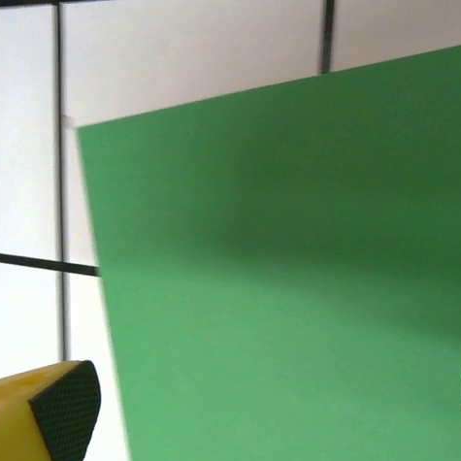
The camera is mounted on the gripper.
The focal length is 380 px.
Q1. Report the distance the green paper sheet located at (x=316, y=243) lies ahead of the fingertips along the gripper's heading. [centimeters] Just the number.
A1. 4.1

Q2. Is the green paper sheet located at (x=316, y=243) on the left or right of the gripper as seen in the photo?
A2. right

